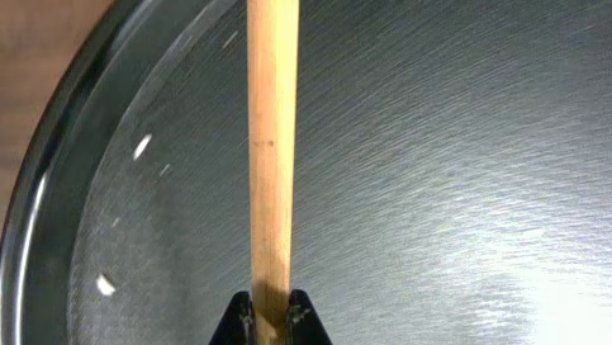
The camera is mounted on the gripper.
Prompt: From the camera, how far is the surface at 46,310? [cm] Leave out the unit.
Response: 12.5

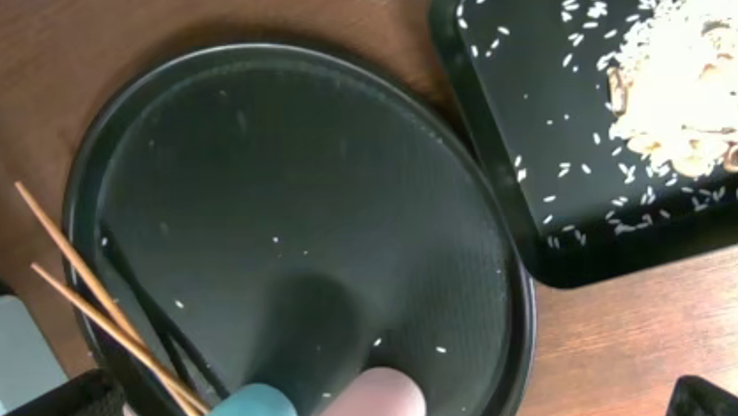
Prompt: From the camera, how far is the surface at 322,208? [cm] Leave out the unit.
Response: 39.7

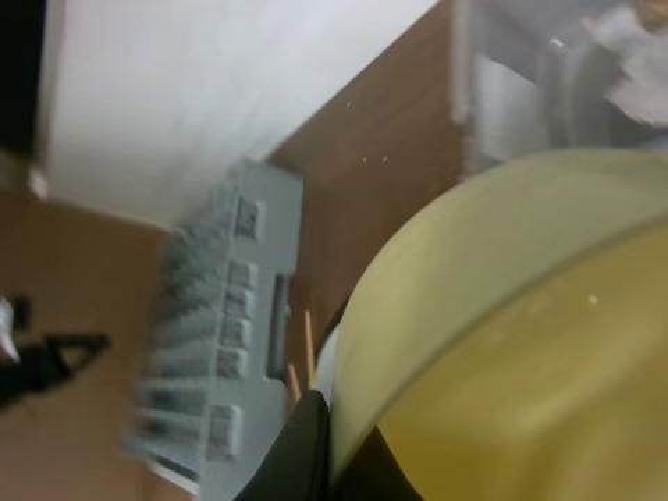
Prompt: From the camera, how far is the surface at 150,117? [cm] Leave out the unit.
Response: 77.7

